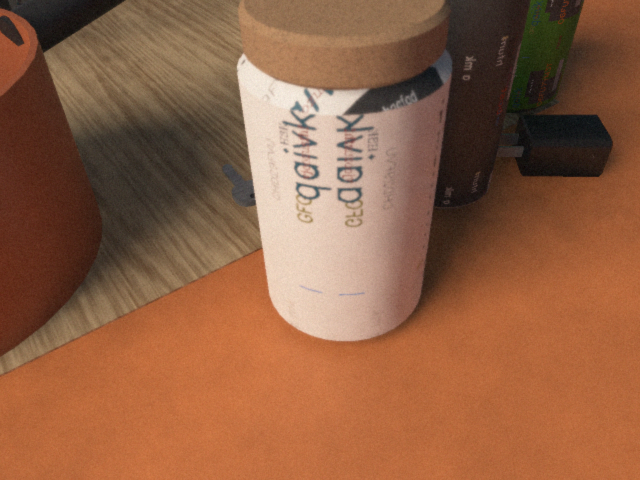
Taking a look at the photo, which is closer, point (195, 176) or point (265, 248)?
point (265, 248)

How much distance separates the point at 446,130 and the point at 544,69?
4.82 inches

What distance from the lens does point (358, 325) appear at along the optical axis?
21.3cm

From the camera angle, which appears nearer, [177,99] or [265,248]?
[265,248]

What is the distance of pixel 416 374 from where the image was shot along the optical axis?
21.4 cm

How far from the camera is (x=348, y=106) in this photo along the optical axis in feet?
0.493

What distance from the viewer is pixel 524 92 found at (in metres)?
0.336

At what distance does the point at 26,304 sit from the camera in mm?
225

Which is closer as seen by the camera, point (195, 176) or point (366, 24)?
point (366, 24)

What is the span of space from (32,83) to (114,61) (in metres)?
0.240

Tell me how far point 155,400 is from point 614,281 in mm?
203

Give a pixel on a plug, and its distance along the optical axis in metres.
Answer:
(558, 145), 0.287 metres

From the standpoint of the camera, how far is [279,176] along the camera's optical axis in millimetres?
173

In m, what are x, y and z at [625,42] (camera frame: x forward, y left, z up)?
(0.427, -0.238, 0.154)

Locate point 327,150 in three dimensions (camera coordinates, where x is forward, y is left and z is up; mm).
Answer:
(159, -2, 26)

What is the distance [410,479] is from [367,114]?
121 mm

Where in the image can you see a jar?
(344,154)

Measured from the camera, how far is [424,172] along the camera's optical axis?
0.177m

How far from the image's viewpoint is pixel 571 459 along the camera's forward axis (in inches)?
7.38
